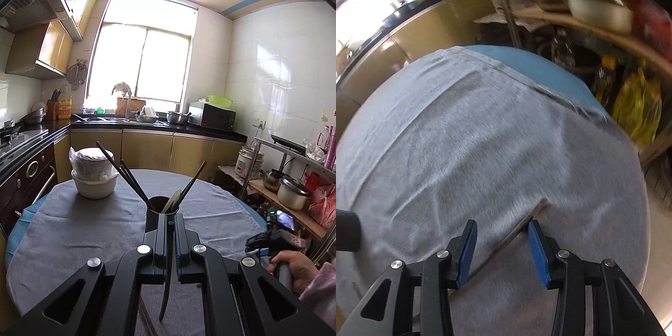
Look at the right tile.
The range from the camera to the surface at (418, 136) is 20 centimetres.
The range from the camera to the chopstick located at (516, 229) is 13 centimetres.
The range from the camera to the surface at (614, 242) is 10 centimetres.
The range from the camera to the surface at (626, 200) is 11 centimetres.
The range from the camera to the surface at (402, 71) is 33 centimetres.
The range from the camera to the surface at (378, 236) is 17 centimetres.
